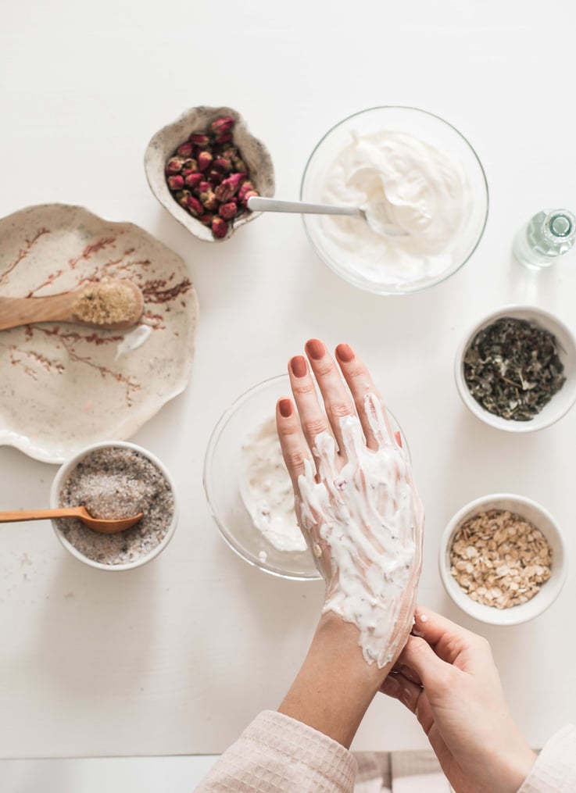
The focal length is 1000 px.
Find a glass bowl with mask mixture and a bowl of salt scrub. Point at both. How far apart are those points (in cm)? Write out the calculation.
Glass bowl with mask mixture: at (258, 485), depth ≈ 71.8 cm
Bowl of salt scrub: at (115, 498), depth ≈ 68.3 cm
Gap across the image ≈ 9.7 cm
Depth gap = 71.8 - 68.3 = 3.5 cm
Total distance = √(gap across the image² + depth gap²) = √(9.7² + 3.5²) = 10.3 cm
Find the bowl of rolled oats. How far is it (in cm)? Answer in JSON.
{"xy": [502, 559], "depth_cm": 70.5}
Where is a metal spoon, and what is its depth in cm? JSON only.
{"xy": [325, 210], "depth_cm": 69.9}
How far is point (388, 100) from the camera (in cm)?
74.2
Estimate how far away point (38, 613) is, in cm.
72.1
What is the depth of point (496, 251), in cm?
74.2
